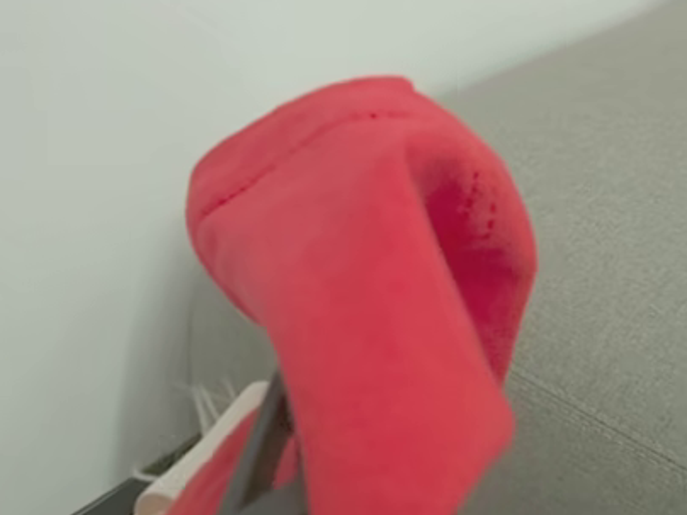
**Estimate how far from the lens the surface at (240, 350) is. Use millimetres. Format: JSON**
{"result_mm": 555}

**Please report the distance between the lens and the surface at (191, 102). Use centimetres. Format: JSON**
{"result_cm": 61.9}

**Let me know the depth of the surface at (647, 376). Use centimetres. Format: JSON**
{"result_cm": 44.3}

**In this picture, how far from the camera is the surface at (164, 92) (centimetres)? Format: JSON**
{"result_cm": 59.8}

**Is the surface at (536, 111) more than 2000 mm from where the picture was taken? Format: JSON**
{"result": false}

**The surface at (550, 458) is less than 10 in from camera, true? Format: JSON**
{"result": false}

